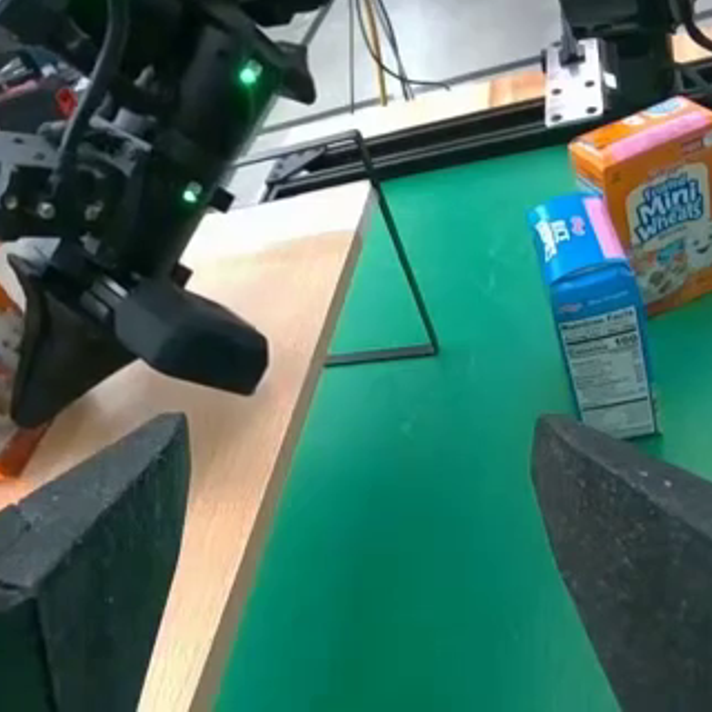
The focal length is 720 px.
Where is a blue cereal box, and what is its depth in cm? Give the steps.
Location: (590, 281)
Edge pixels: (557, 327), (641, 306)
Size in pixels = sqrt((641 - 557)^2 + (327 - 306)^2) = 87 px
True size ≈ 3.9 cm
Depth = focal length * true size / size in pixels = 720 * 3.9 / 87 = 32.3 cm
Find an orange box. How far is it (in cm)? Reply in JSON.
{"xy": [650, 159], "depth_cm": 40.0}
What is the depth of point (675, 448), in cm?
39.1
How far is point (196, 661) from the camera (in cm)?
23.6
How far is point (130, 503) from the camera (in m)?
0.079
